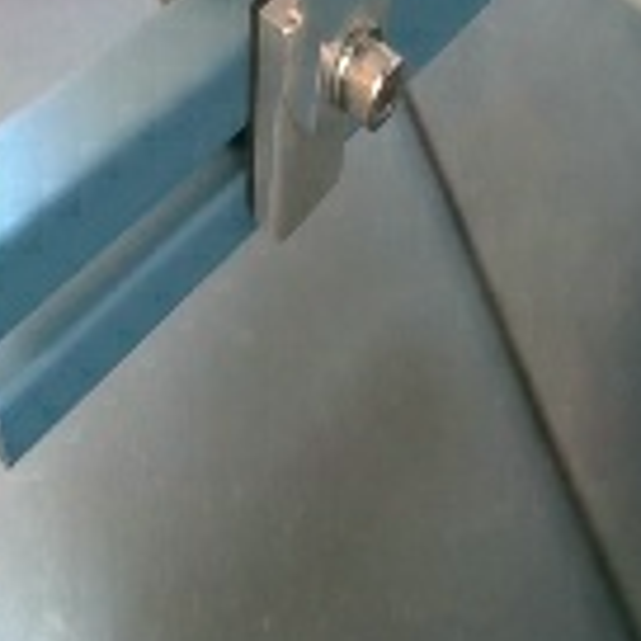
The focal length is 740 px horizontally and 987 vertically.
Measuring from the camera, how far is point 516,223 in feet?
0.888

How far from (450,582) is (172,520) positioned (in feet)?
0.276

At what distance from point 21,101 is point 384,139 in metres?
0.151

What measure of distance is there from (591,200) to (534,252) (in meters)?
0.022

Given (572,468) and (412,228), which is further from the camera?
(412,228)

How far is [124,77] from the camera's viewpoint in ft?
0.389

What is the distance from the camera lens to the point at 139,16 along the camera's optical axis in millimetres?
325

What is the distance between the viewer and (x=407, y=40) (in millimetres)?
166

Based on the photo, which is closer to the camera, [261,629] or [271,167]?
[271,167]

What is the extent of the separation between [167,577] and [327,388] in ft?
0.236

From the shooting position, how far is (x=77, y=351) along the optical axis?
126mm

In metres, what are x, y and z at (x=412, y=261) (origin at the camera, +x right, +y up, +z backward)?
(0.033, 0.017, -0.282)

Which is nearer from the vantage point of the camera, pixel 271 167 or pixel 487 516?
pixel 271 167

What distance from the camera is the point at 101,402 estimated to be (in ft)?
0.771

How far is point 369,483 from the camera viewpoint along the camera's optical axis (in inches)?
9.36

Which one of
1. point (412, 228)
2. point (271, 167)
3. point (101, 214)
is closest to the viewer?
point (101, 214)

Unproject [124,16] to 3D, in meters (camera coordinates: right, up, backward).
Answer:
(-0.089, 0.104, -0.324)

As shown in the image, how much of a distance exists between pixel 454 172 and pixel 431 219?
16 mm

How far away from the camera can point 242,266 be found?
0.269m

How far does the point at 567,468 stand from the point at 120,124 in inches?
7.04

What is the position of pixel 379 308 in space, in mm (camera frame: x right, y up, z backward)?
(20, 3, -269)

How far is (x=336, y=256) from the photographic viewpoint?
0.277 m

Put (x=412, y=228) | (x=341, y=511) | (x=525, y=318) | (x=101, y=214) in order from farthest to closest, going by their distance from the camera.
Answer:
(x=412, y=228), (x=525, y=318), (x=341, y=511), (x=101, y=214)
